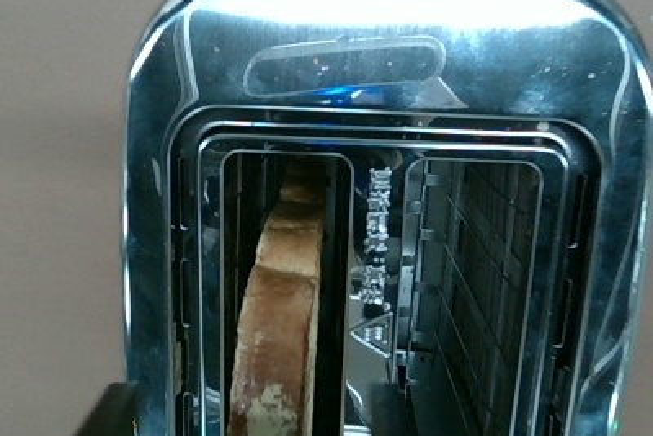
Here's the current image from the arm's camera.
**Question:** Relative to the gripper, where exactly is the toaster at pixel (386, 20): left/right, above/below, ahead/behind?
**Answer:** 3.5 cm right, 10.2 cm up, 0.9 cm forward

